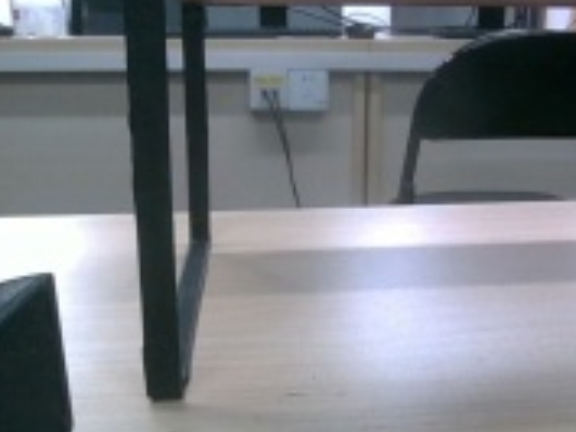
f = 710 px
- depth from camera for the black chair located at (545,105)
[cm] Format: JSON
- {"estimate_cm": 95.9}
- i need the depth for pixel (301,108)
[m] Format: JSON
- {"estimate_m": 1.530}
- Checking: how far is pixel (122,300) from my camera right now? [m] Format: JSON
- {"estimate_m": 0.380}
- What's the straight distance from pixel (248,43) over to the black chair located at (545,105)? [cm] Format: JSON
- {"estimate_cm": 72.2}
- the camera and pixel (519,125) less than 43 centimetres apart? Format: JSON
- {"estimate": false}
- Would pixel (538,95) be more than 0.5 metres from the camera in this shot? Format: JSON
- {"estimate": true}
